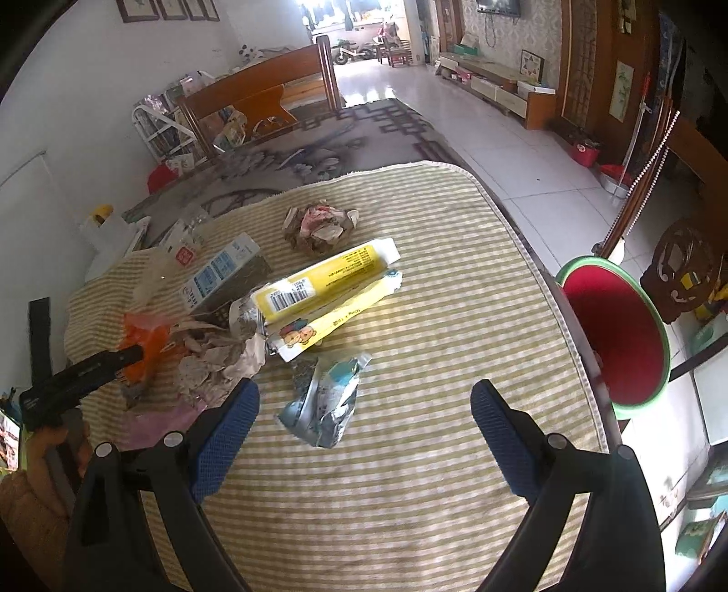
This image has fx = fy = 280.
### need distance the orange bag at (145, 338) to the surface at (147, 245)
31.3 centimeters

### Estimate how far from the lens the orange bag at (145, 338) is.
25.9 centimeters

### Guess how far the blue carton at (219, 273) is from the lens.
28.0 centimeters

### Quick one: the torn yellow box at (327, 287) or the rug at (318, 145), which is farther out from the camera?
the rug

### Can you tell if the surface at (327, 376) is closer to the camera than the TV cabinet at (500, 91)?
yes

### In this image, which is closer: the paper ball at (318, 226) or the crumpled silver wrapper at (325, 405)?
the crumpled silver wrapper

